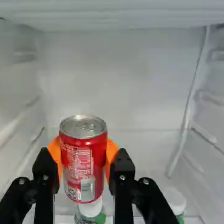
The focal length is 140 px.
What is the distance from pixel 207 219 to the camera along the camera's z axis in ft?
1.146

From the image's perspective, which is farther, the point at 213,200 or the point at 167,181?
the point at 167,181

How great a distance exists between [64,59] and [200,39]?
0.295 metres

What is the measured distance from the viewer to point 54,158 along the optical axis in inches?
5.25

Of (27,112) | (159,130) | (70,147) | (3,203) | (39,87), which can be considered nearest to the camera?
(3,203)

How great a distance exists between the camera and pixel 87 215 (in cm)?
20.7

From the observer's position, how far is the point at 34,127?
28.8cm

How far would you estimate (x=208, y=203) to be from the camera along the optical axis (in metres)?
0.347

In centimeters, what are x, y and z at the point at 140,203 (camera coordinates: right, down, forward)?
(2.2, 7.3, 11.7)

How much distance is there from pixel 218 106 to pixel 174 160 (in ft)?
0.642

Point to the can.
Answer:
[85,163]

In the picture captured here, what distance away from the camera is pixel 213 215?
1.093 ft

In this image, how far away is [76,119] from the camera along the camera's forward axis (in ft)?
0.552

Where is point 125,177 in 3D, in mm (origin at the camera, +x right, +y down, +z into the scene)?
(12, 59, 131)

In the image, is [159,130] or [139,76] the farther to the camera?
[159,130]

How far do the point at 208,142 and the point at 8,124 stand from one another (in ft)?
1.336

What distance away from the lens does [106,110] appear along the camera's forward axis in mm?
378

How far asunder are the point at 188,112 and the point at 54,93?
0.341 meters
